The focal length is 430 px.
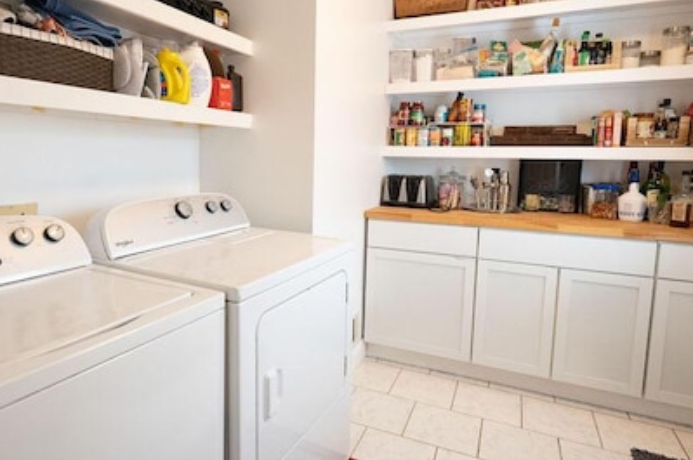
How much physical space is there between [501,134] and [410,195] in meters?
0.68

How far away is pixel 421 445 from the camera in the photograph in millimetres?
2029

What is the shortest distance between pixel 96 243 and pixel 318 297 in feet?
2.45

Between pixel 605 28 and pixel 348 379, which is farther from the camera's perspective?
pixel 605 28

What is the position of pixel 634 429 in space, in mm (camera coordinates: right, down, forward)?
(1349, 936, 2276)

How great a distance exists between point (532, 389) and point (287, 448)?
169cm

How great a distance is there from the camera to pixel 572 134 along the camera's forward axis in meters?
2.56

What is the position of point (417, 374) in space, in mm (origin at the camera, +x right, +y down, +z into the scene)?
(398, 834, 2664)

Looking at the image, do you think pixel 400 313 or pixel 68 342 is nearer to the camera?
pixel 68 342

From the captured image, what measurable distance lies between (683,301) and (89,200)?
8.72 feet

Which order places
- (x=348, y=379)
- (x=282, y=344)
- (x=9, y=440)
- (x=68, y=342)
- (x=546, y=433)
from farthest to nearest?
1. (x=546, y=433)
2. (x=348, y=379)
3. (x=282, y=344)
4. (x=68, y=342)
5. (x=9, y=440)

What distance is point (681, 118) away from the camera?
2.41 meters

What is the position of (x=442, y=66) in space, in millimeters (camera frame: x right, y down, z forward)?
(614, -1091, 2889)

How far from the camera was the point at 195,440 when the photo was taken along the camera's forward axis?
1029 mm

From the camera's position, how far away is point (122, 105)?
1.32m

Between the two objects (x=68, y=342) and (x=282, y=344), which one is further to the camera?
(x=282, y=344)

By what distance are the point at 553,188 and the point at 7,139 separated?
9.03 ft

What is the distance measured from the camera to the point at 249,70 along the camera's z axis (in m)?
2.01

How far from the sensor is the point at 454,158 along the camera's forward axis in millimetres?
3002

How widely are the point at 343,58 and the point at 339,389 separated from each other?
1561 millimetres

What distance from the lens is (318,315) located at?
1.50 m

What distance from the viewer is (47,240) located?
3.86 feet

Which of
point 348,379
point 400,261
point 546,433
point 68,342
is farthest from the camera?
point 400,261
